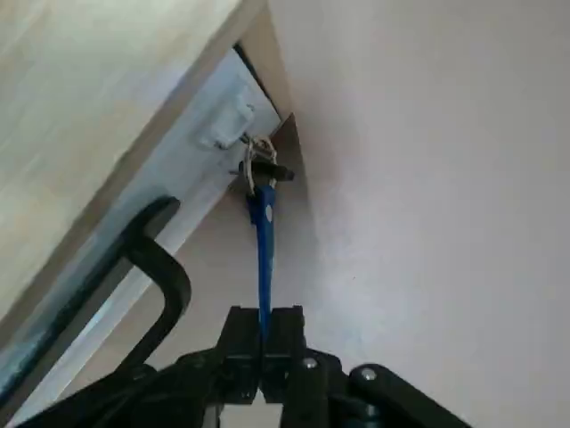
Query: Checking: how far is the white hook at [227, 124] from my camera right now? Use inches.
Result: Somewhere near 4.6 in.
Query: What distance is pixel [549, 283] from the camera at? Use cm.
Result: I'd estimate 28.9 cm.
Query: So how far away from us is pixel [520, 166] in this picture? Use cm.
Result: Estimated at 27.6 cm.
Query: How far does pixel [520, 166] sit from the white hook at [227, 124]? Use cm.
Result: Roughly 26.2 cm in a straight line.
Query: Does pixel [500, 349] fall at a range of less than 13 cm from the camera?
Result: Nope.
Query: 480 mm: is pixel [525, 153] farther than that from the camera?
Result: Nope.
